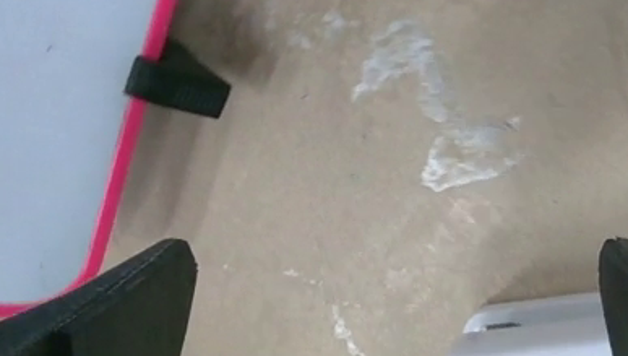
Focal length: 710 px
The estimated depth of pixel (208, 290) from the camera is eleven inches.
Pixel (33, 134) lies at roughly nine inches from the camera.
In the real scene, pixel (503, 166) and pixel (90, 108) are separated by five inches, point to point.
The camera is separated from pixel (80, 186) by ten inches.
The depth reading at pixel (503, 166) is eight inches.
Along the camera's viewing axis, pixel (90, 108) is nine inches out.
